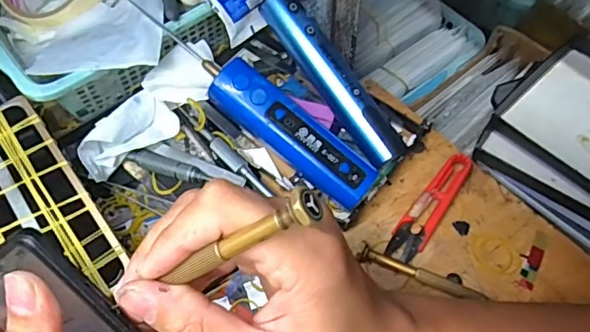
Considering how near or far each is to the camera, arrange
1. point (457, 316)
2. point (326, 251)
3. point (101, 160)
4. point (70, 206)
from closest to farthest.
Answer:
point (326, 251), point (457, 316), point (70, 206), point (101, 160)

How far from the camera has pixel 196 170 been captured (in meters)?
0.376

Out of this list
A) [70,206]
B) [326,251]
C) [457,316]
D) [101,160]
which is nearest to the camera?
[326,251]

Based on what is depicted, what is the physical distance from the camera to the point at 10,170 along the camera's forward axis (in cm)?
33.9

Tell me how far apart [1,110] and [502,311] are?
0.347 m

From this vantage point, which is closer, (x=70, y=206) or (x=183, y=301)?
(x=183, y=301)

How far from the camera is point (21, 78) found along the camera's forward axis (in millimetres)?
357

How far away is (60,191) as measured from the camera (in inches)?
13.13

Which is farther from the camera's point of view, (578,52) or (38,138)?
(578,52)

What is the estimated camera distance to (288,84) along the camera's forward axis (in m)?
0.425

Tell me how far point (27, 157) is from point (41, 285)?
15.7 cm

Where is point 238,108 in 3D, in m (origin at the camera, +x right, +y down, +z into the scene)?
(-0.040, -0.040, 0.356)

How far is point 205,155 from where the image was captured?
0.403 metres

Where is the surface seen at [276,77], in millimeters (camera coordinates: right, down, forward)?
(-16, -75, 433)

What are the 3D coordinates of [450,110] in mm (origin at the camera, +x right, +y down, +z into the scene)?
(159, -57, 523)

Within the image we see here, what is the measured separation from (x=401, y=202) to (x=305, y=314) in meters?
0.201

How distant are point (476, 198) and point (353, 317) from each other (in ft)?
0.676

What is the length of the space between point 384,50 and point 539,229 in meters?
0.285

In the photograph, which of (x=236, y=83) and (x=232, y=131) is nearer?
(x=236, y=83)

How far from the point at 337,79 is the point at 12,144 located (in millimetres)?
230

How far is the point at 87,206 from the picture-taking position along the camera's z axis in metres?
0.331

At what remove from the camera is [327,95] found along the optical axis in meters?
0.382

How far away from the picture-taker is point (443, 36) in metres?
0.567
